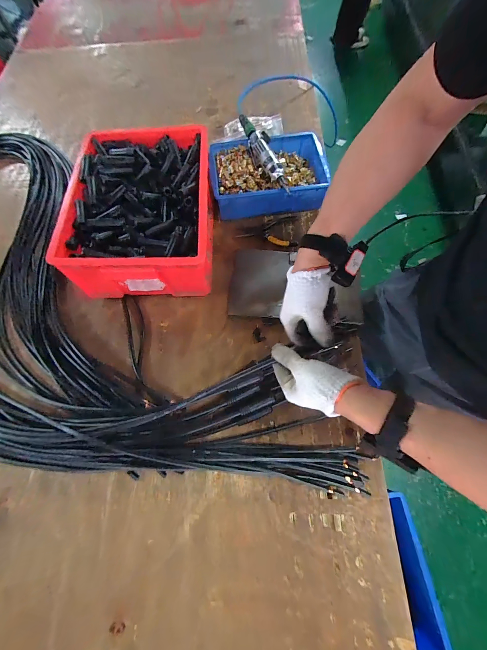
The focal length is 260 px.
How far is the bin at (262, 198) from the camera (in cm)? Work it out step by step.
Edges: (210, 176), (331, 176)
True size ~ 33.1 cm
Apparent size = 331 - 210 = 121 px
Depth = focal length * true size / apparent size = 260 * 33.1 / 121 = 71.1 cm
